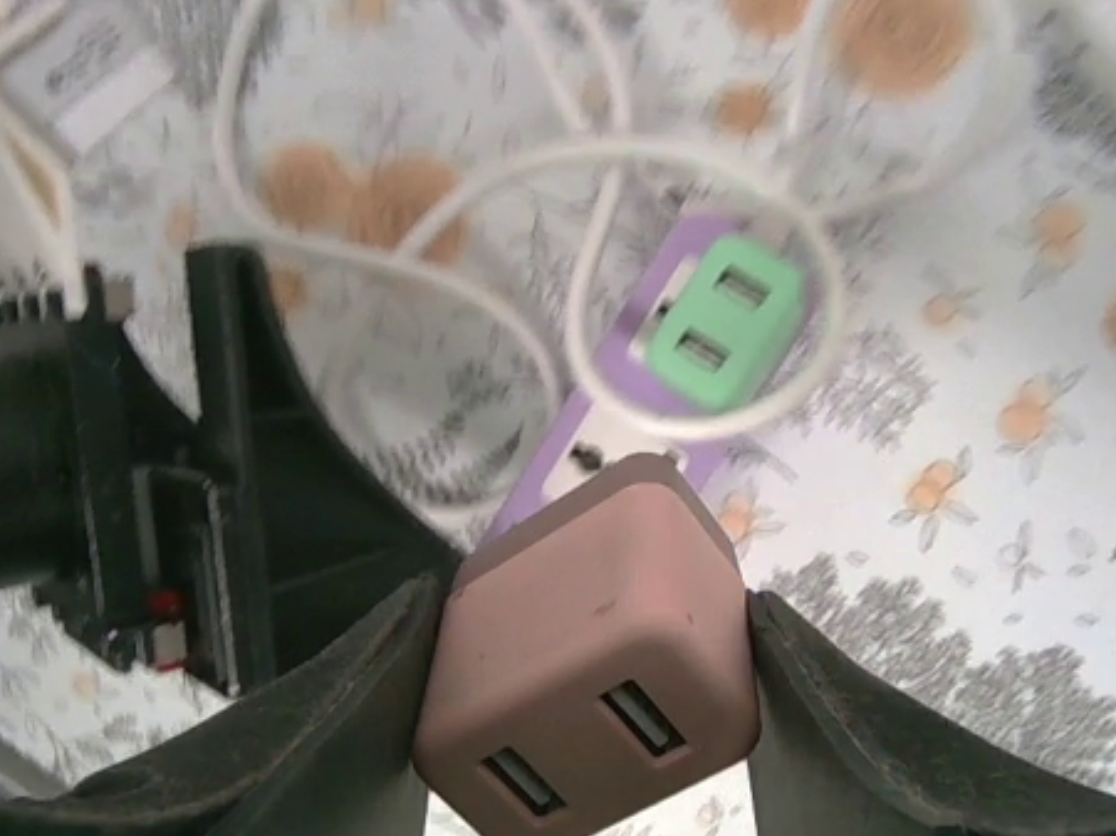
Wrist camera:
Q1. Suppose the image is mirrored so that its left and right trade places. Is the teal plug at 733,322 then on the right or left side?
Options: left | right
A1. left

Q2. A list sorted from nearest to farthest from the camera puts the pink-brown cube plug at 590,681 before the purple power strip. Is that order correct or wrong?
Options: wrong | correct
A2. correct

